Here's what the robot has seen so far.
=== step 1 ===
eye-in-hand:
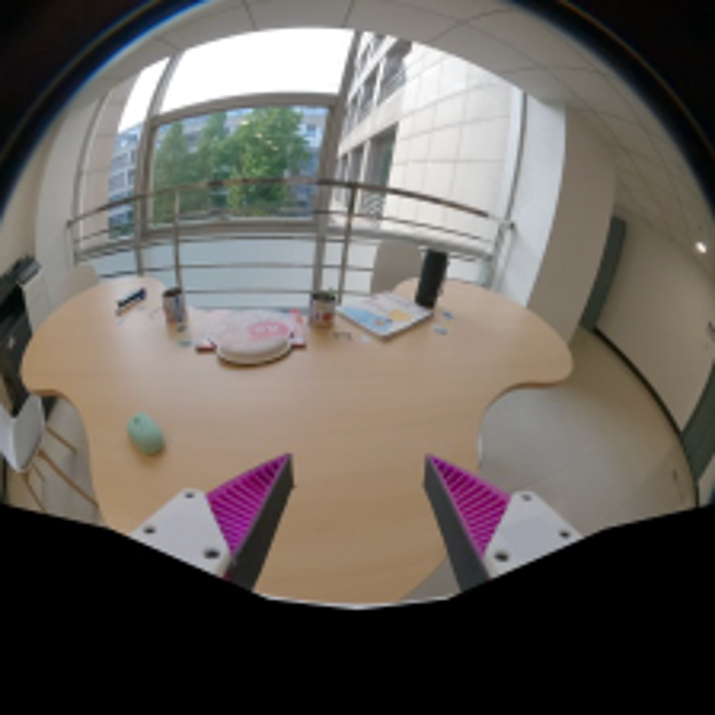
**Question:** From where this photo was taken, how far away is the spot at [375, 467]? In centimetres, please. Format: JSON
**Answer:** {"estimate_cm": 42.6}

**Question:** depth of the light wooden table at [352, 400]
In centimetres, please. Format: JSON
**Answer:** {"estimate_cm": 54.6}

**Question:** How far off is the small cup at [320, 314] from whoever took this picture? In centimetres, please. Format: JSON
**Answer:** {"estimate_cm": 71.9}

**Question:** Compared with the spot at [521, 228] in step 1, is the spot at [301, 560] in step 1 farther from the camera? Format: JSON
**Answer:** {"estimate": false}

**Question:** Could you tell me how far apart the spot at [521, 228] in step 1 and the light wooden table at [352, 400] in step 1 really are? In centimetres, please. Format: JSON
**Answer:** {"estimate_cm": 222.1}

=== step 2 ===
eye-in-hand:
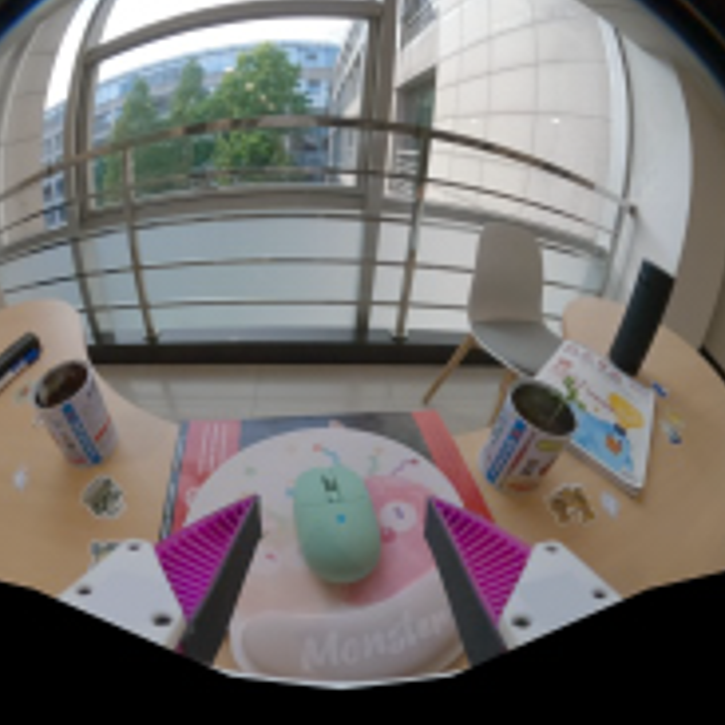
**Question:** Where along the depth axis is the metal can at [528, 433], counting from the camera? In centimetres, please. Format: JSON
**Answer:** {"estimate_cm": 25.5}

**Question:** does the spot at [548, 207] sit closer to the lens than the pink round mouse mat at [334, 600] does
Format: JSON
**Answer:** {"estimate": false}

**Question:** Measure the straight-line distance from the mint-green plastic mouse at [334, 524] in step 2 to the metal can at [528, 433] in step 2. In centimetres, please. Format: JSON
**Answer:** {"estimate_cm": 16.8}

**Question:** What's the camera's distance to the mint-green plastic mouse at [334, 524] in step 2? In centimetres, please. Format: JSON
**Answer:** {"estimate_cm": 21.2}

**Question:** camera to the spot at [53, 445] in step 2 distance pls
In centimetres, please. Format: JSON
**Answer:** {"estimate_cm": 25.7}

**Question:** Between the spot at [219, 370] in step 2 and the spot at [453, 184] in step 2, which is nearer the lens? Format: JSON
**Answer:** {"estimate": "spot at [453, 184] in step 2"}

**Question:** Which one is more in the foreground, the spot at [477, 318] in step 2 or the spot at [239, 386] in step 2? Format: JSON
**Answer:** {"estimate": "spot at [477, 318] in step 2"}

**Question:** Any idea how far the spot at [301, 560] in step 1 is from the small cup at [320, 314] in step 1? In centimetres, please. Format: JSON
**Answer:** {"estimate_cm": 57.4}

